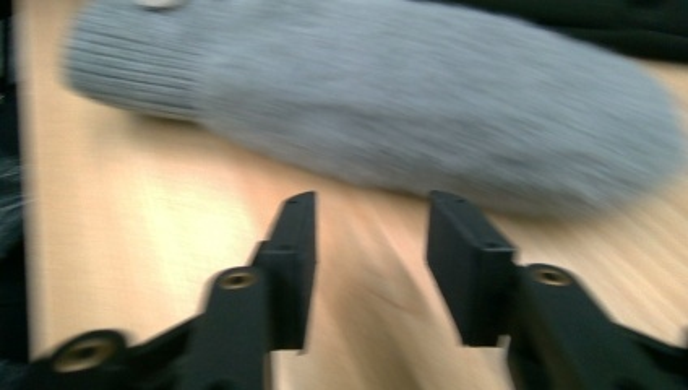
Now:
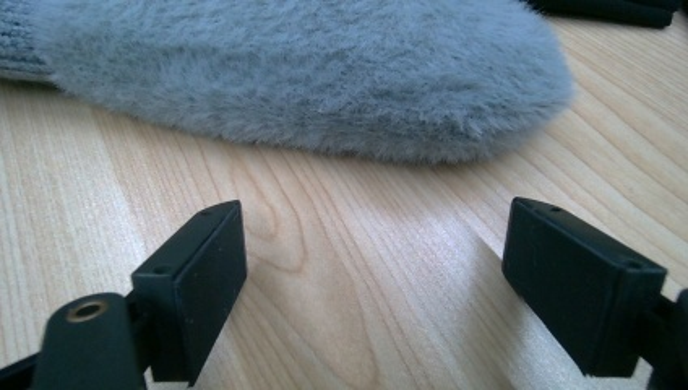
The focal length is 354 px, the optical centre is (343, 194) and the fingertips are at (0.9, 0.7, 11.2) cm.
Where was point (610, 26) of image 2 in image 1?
out of view
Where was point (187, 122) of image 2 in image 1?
[312, 165]
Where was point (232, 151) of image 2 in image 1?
[348, 192]
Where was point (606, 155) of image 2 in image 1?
out of view
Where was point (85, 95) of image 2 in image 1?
[228, 137]
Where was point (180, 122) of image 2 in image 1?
[306, 165]
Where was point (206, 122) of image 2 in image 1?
[331, 167]
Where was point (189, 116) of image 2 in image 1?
[315, 160]
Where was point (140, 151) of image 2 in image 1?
[264, 185]
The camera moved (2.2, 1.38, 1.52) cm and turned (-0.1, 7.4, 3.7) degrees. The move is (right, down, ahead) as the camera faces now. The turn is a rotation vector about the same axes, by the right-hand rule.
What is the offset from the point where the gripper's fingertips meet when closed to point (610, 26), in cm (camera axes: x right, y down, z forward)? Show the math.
Match in image 1: out of view, so can't triangulate
Depth ≈ 15.6 cm
Right of the camera ≈ 11.9 cm
Down from the camera ≈ -7.5 cm
From the fingertips = (right, down, depth) - fingertips = (11.9, -7.5, 15.6) - (0.9, 0.7, 11.2) = (11.0, -8.2, 4.4) cm
Between the fingers? no
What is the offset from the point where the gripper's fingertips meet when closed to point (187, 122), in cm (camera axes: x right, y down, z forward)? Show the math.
Match in image 1: (312, 165)
Lens distortion: small
With the camera's turn undone = (312, 165) rotated by (0.1, -7.4, -3.7) degrees = (263, 167)
Disparity in x = 263 - 187 = 76 px
Pixels from centre = 263 - 343 = -80 px
Depth = (focal length · move right - pixels from centre · move ahead) / disparity = (354 · 2.2 - (-80) · 1.52) / 76 = (778.8 - (-121.6)) / 76 = 900.4 / 76 = 11.8 cm
Right of the camera = (x - centre x) · depth / focal length = (187 - 343) · 11.8 / 354 = -5.2 cm
Down from the camera = (y - centre y) · depth / focal length = (122 - 194) · 11.8 / 354 = -2.4 cm
From the fingertips = (right, down, depth) - fingertips = (-5.2, -2.4, 11.8) - (0.9, 0.7, 11.2) = (-6.1, -3.1, 0.6) cm
Between the fingers? no
